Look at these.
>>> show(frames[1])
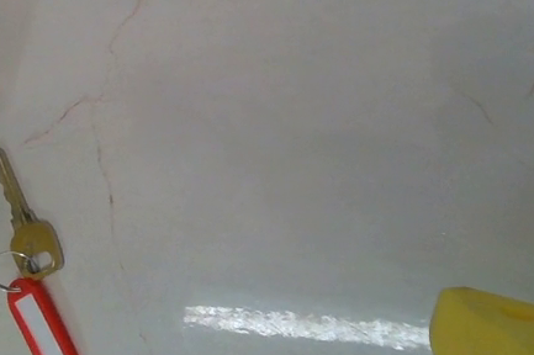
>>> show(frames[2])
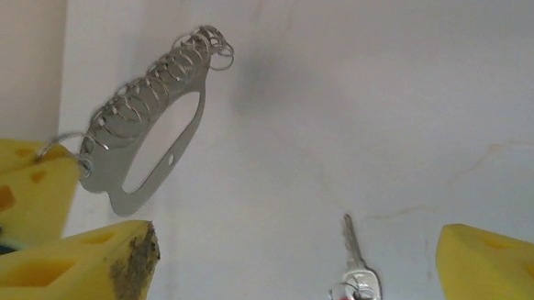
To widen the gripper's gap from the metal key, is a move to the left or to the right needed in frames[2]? left
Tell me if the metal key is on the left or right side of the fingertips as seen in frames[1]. left
